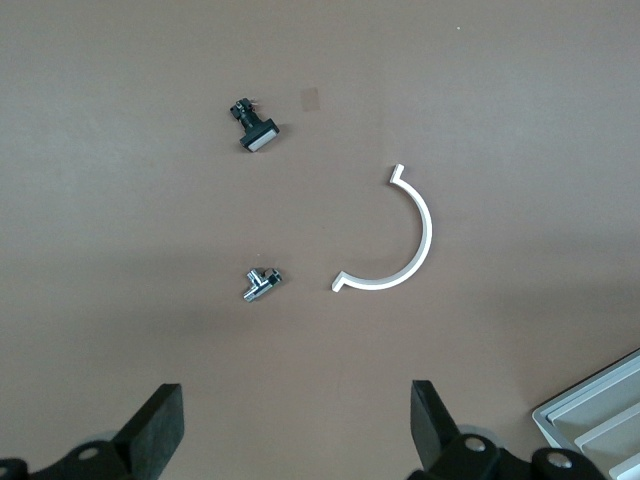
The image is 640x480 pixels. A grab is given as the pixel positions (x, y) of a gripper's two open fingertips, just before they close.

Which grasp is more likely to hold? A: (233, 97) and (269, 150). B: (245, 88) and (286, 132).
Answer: A

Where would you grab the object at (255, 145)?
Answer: [[234, 141], [278, 116]]

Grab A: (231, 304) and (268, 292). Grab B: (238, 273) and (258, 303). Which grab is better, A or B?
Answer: B

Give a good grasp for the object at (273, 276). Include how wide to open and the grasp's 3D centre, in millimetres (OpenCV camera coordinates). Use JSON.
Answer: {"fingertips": [[245, 266], [270, 294]], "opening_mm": 54, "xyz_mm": [-93, 52, 556]}

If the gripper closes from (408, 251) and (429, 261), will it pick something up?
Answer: Yes

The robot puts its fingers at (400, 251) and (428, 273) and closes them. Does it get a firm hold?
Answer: Yes

